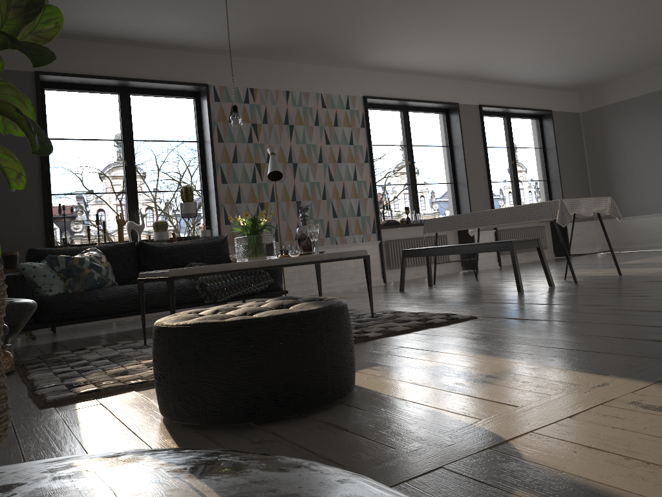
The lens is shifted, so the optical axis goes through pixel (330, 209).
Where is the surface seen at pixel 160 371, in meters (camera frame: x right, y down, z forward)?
(-0.57, 0.54, 1.91)

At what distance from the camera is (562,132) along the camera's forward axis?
10.3 m

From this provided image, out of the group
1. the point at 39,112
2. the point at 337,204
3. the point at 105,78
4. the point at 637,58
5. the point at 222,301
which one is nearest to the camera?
the point at 222,301

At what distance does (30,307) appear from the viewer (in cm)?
331

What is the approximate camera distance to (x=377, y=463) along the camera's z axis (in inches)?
54.5

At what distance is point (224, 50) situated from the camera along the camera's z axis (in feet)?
22.2

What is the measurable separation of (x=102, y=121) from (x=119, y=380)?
36461mm

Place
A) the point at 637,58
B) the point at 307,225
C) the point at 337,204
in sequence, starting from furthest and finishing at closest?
1. the point at 637,58
2. the point at 337,204
3. the point at 307,225

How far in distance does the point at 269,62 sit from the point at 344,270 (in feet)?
9.30

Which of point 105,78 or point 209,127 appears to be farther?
point 209,127

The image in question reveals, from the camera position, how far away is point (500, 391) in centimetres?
190

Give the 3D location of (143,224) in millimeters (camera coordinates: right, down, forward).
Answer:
(-2047, 169, 6257)

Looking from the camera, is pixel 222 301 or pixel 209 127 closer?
pixel 222 301

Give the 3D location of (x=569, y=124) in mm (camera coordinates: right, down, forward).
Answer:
(4376, -1552, 10478)

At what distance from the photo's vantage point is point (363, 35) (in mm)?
6721

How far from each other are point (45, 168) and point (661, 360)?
5.52 m

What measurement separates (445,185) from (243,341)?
5049 cm

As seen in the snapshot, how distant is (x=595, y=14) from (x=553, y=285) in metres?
3.59

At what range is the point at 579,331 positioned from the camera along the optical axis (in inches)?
113

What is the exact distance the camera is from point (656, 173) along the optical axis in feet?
31.4

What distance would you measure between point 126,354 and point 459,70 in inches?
261

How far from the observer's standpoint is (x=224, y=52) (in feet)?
22.3

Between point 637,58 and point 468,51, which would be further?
point 637,58
